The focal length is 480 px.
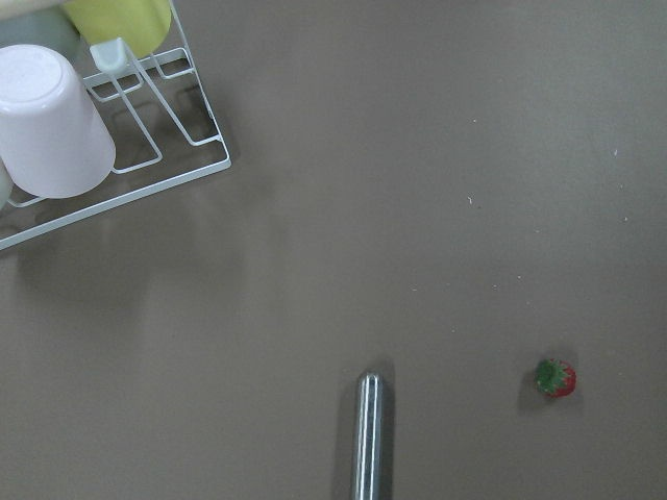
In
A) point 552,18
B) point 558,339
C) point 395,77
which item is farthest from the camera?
point 552,18

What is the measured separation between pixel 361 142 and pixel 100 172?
0.777 ft

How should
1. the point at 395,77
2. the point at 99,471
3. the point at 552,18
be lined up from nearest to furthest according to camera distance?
the point at 99,471 → the point at 395,77 → the point at 552,18

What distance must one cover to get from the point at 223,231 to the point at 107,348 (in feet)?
0.453

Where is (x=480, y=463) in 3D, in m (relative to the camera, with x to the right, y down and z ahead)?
(0.122, 0.175, 0.402)

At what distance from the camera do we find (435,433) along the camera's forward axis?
1.332 ft

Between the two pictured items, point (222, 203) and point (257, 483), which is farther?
point (222, 203)

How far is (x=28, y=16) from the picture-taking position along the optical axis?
335 mm

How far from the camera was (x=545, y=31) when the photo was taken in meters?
0.529

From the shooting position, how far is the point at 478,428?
409mm

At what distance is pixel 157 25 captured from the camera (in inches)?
15.23

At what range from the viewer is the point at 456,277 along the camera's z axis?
0.445m

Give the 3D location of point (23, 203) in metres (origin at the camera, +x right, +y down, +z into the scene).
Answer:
(-0.276, -0.044, 0.429)

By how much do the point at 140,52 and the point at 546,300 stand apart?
413 mm

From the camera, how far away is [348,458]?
1.300 feet

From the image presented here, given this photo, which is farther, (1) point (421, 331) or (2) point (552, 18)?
(2) point (552, 18)

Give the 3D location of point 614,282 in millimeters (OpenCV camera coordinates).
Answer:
(263, 28, 454)

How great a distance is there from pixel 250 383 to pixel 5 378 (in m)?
0.199

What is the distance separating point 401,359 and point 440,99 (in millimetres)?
266

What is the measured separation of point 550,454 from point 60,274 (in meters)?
0.446

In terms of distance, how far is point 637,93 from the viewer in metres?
0.515

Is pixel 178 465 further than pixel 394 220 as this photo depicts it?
No

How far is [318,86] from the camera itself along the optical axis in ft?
1.608
